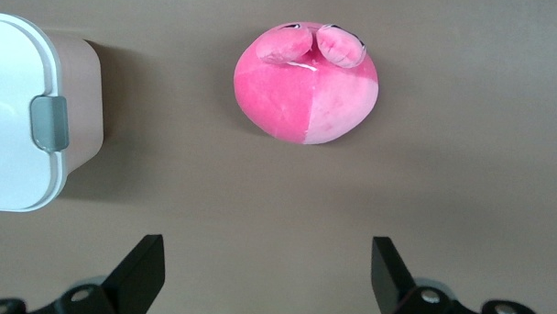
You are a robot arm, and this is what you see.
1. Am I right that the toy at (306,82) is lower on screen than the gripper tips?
No.
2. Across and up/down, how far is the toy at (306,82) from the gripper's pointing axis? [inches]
1.0 right and 2.8 up
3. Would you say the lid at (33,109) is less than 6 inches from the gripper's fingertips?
No.
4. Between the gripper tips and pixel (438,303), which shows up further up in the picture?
The gripper tips.
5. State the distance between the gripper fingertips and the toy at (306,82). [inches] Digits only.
10.0
